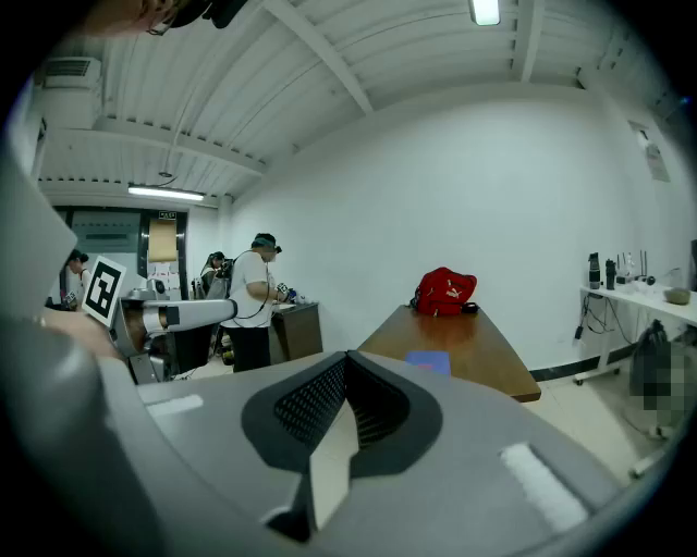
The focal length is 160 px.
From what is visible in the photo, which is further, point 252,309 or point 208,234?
point 208,234

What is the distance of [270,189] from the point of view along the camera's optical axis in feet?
6.924

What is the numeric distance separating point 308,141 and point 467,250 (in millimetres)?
2153

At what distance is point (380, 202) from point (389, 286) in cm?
72.4

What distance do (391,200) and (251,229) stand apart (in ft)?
7.418

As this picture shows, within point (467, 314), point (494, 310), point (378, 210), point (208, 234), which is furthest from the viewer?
point (208, 234)

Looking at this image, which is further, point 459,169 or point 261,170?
point 261,170

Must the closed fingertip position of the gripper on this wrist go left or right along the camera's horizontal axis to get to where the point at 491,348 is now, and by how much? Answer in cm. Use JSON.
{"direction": "right", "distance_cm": 51.5}

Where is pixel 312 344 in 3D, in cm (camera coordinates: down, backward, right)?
(72.5, -164.7, -39.9)

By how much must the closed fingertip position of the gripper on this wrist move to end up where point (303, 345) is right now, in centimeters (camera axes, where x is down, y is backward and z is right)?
(64.2, -143.6, -45.6)

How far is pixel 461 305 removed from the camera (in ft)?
2.930

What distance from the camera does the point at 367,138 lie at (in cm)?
134.0

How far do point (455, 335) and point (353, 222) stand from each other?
122.1 centimetres

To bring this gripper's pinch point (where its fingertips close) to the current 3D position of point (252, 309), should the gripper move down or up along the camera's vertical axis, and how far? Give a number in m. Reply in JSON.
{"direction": "down", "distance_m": 0.154}

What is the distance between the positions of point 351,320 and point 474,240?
1246 mm

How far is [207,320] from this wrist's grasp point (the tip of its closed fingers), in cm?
15.2

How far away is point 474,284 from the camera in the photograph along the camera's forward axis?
0.902m

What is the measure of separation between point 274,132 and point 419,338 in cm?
254.8

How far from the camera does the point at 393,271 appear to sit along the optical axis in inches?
52.45

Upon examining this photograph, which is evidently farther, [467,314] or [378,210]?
[378,210]

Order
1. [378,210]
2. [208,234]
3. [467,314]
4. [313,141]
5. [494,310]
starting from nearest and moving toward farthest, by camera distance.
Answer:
[467,314], [494,310], [378,210], [313,141], [208,234]

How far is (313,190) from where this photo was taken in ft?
5.588

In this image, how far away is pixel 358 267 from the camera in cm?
148.6

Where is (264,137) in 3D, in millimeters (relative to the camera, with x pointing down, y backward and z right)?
(-1774, -1599, -1095)

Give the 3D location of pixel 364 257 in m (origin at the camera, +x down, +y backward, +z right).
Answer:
(-0.166, -1.456, 0.130)

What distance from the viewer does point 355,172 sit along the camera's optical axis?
1.431 metres

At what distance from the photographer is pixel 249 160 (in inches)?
75.75
